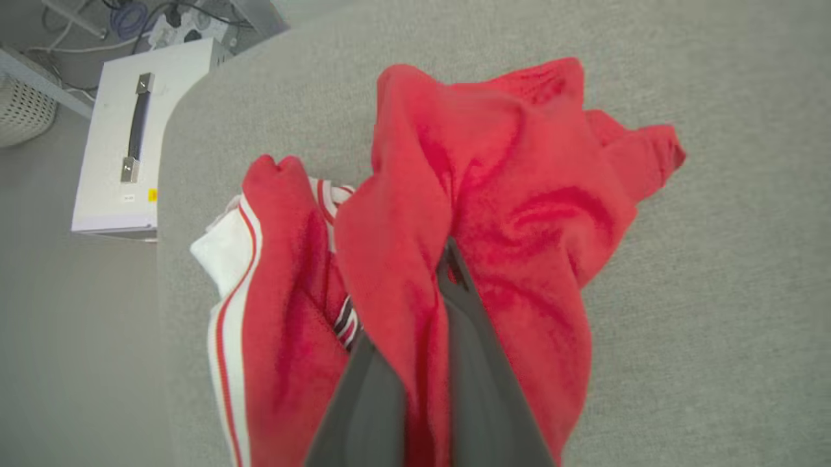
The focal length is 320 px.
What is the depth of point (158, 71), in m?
0.536
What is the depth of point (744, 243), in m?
0.159
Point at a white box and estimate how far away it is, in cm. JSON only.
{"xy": [124, 137], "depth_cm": 51.8}
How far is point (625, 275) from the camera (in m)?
0.167
